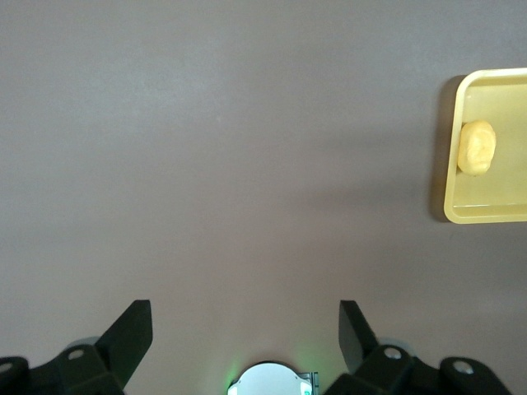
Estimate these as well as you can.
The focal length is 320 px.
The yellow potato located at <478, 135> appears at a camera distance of 51 cm.
